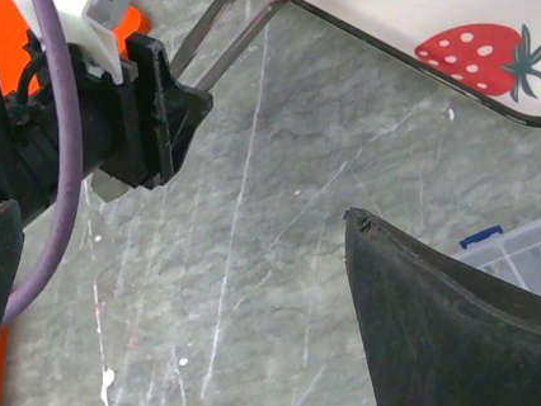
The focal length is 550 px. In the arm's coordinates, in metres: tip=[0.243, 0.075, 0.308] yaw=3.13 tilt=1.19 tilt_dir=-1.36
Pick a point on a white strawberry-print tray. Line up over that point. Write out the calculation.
White strawberry-print tray: pixel (479, 24)
Going straight down, the gripper lands at: (394, 264)
Gap right in the image ≈ 0.076 m
Gap up in the image ≈ 0.171 m
Image right, in the arm's axes = (cos(yaw), sin(yaw)) = (cos(3.13), sin(3.13)) = (-1.000, 0.012)
Image up, in the arm's axes = (-sin(yaw), cos(yaw)) = (-0.012, -1.000)
Move = gap right × image right + gap up × image up = 0.076 × (-1.000, 0.012) + 0.171 × (-0.012, -1.000) = (-0.078, -0.170) m
New position = tip + move = (0.243, 0.075) + (-0.078, -0.170) = (0.165, -0.095) m
Length of the move = √((-0.078)² + (-0.170)²) = 0.187 m
Lined up already (within 0.02 m)? 0.187 ≥ 0.02, so no
